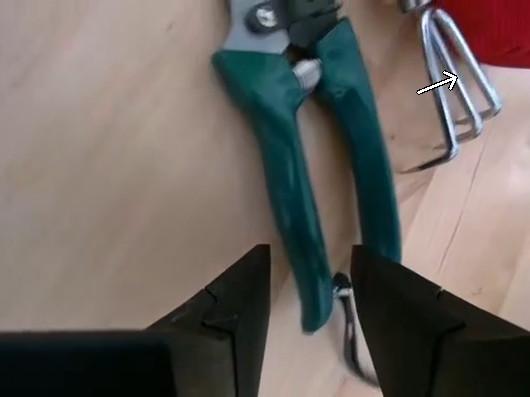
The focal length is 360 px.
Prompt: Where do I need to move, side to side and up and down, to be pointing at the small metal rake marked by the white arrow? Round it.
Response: right 0.06 m and up 0.05 m

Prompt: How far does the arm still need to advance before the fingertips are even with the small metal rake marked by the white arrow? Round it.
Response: 0.06 m

